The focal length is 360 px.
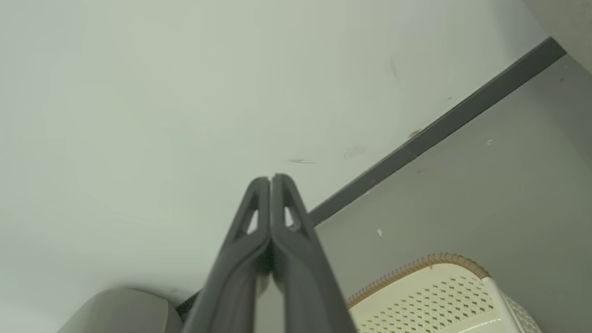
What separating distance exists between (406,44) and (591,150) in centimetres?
26.5

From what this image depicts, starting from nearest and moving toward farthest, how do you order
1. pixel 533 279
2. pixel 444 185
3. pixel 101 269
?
pixel 533 279, pixel 444 185, pixel 101 269

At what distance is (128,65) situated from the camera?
1.788ft

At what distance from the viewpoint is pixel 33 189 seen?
2.443ft

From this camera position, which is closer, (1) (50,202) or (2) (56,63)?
(2) (56,63)

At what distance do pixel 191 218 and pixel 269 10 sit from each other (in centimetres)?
54.4

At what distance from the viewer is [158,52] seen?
53.3 cm

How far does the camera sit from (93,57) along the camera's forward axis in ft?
1.74

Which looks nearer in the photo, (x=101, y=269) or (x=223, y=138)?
(x=223, y=138)

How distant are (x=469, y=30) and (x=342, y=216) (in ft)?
1.31

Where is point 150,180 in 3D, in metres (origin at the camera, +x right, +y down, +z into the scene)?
(-0.312, 0.031, 0.753)

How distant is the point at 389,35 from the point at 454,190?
25.7 centimetres

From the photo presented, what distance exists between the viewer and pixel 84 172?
71.7 centimetres

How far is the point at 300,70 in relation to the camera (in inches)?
22.59

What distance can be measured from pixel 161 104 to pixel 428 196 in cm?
47.4

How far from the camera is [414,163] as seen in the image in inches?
26.94

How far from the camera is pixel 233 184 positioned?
775mm

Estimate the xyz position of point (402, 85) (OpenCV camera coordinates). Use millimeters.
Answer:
(170, -130, 611)

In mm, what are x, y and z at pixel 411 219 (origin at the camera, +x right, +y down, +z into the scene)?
(192, 89, 629)

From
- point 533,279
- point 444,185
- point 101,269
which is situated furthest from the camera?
point 101,269

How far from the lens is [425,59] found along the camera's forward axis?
577mm

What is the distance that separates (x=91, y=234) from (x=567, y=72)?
100.8cm
